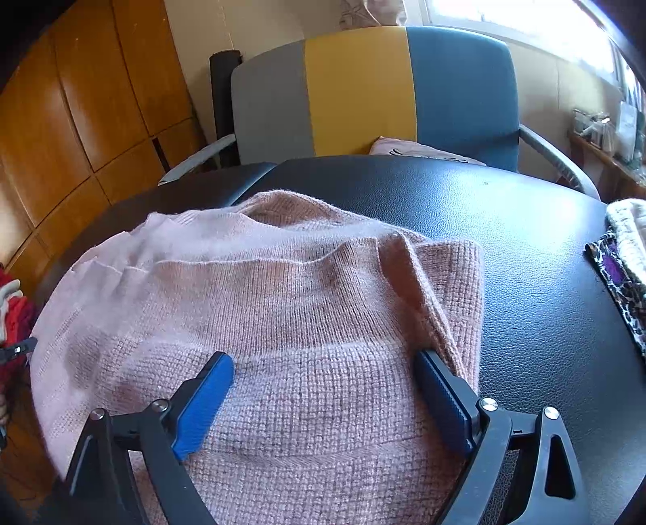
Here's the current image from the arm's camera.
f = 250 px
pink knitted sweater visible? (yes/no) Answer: yes
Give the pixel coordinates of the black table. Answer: [525, 250]
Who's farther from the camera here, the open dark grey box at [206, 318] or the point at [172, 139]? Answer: no open dark grey box in view
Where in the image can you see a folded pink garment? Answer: [420, 149]
